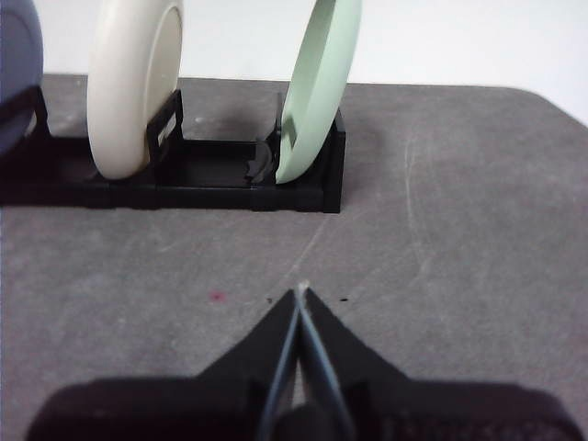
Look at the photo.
1. If I want the fingers aimed exactly at the blue plate at 21,39, how do I shift them without going forward, in metres? Round it. Answer in JSON. Positive means right and up.
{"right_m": -0.26, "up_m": 0.09}
2. Robot, how far forward along the gripper's pointing direction is the blue plate at 21,39 from your fingertips, in metres? Round it. Answer in JSON.
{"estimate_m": 0.30}
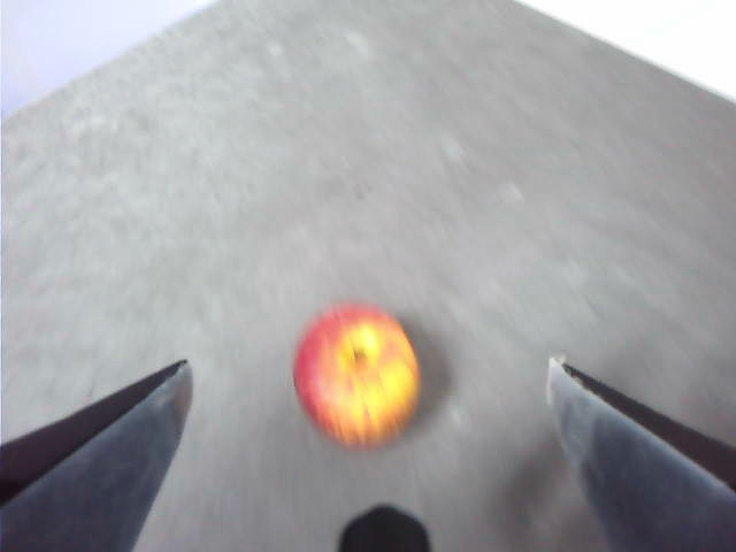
3. Robot, how far forward along the gripper's pointing direction is the apple at 357,367 from your fingertips, in metres? Round it. Answer in JSON.
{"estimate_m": 0.12}
